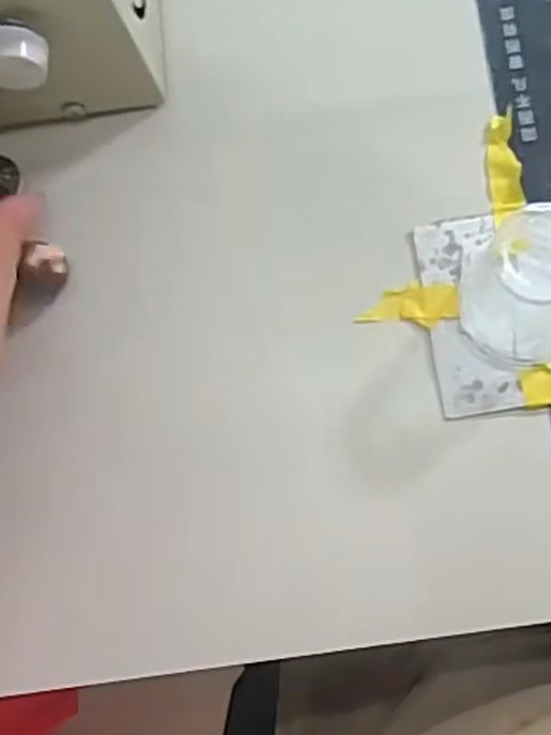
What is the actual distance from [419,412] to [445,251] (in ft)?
0.248

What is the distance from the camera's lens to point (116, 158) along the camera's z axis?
426 mm

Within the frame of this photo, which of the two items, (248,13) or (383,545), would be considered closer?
(383,545)

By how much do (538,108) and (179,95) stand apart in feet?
0.582

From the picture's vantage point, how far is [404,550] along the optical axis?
0.363 meters

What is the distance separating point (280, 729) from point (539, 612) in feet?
0.777

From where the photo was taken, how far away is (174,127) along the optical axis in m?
0.432

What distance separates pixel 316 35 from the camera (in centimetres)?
43.8

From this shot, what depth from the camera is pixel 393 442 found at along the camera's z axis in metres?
0.370

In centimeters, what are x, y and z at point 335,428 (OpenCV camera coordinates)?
(2.7, 2.7, 37.4)

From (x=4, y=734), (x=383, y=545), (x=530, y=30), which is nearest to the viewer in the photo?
(x=383, y=545)

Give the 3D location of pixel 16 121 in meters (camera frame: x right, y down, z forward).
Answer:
(-0.125, -0.119, 0.428)

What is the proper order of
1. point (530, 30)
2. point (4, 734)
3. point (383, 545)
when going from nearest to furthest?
1. point (383, 545)
2. point (530, 30)
3. point (4, 734)

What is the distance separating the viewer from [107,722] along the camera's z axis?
1141 millimetres

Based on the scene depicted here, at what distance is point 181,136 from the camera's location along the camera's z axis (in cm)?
43.2

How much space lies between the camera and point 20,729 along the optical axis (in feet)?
3.327

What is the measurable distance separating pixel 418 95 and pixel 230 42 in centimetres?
10.0

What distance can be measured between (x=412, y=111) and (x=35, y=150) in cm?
18.7

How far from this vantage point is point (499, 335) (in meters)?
0.367

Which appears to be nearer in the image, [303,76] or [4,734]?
[303,76]

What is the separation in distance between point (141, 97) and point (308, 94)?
8.4 centimetres

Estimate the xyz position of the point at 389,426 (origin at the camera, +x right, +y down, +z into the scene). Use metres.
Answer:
(0.052, 0.026, 0.372)
